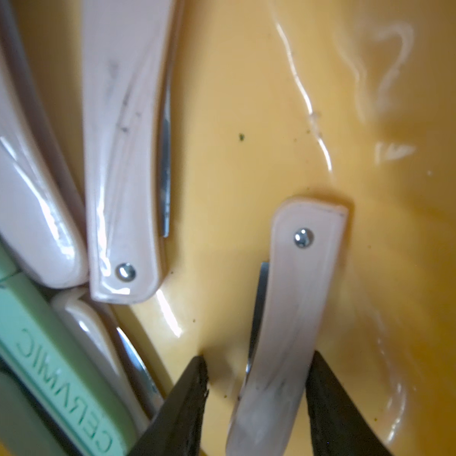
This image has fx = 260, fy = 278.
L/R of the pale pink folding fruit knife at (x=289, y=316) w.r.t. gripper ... Right.
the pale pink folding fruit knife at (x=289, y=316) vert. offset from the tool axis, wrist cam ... Up: 1.1 in.
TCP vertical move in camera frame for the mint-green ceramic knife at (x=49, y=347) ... Up.
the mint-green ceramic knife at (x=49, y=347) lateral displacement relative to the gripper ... Left: 2.4 in.
